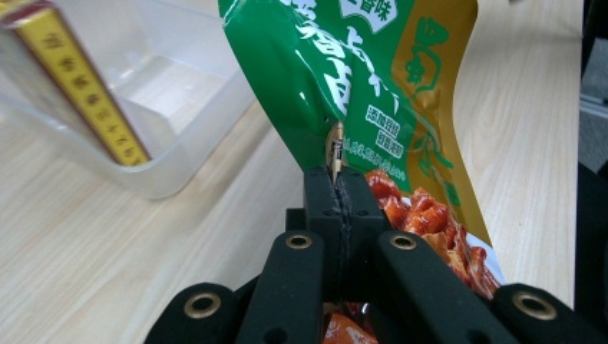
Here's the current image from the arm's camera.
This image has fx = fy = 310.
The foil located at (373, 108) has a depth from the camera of 0.132 m.
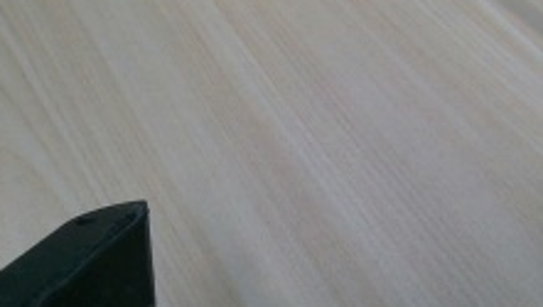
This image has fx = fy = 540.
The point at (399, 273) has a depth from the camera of 0.130 m.
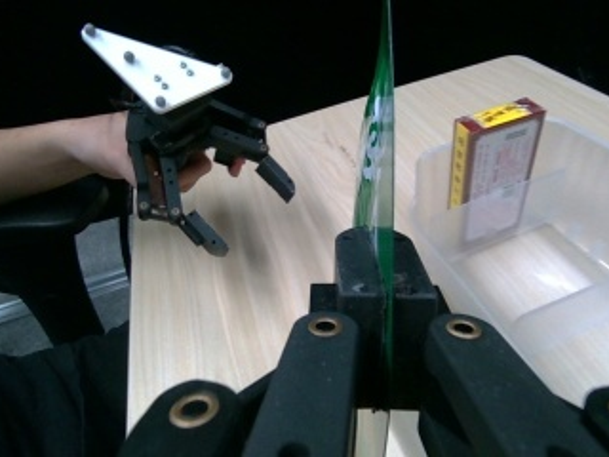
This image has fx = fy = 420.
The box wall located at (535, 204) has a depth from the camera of 0.342 m.
